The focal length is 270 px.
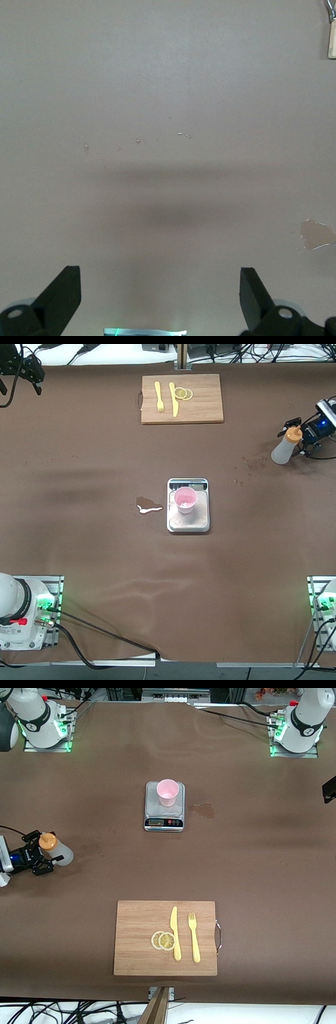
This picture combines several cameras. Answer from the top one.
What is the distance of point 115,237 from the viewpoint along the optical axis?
585 millimetres

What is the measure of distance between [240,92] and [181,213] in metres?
0.268

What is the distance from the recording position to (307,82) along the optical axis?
49.2 cm

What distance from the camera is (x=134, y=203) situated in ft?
1.852

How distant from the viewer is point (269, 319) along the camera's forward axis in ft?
0.327

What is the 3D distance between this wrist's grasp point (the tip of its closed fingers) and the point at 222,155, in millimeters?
395

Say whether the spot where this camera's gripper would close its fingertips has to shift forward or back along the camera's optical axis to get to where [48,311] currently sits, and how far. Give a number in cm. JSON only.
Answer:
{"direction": "back", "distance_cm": 4.8}

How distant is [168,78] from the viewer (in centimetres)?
50.5

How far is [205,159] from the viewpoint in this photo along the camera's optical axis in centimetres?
53.6

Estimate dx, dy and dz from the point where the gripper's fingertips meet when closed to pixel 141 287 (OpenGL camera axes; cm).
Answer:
(-5.7, -20.5, -44.6)

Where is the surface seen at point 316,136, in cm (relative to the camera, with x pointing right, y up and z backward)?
(28.8, 6.0, -51.3)

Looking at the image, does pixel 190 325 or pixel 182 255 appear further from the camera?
pixel 190 325

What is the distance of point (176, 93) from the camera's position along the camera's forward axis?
0.510 metres

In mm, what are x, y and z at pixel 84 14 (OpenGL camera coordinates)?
(-147, 272, -488)

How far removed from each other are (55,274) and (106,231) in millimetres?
164

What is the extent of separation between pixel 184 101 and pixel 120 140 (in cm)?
14.5

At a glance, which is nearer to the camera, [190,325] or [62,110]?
[62,110]

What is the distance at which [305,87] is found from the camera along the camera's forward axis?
1.619 feet

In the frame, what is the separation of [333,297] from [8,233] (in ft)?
2.413

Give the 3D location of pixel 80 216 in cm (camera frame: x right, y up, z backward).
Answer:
(-18.4, -10.3, -57.8)

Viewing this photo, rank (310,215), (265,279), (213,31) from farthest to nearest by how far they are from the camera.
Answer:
(265,279) > (310,215) > (213,31)

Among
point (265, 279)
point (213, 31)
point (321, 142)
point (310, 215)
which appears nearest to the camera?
point (213, 31)

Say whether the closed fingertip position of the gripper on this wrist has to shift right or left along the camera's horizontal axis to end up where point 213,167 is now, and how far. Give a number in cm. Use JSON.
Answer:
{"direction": "right", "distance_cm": 9.4}

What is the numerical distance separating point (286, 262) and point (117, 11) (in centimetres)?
60.3

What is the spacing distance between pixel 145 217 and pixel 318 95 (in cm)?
41.3

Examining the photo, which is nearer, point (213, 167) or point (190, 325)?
point (213, 167)

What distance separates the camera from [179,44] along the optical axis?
0.490 m
